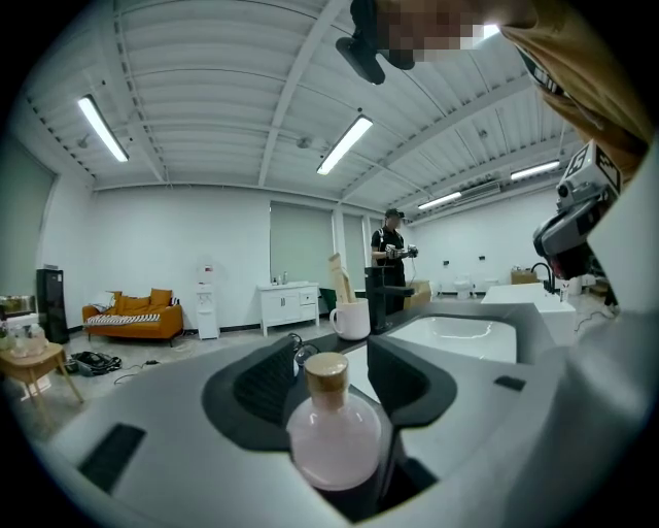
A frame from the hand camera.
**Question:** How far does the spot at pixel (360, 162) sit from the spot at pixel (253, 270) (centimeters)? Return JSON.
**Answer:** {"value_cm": 268}

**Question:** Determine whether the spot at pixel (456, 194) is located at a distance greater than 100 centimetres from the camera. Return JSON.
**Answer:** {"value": true}

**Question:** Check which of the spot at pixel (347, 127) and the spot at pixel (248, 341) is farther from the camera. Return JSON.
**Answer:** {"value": "spot at pixel (248, 341)"}

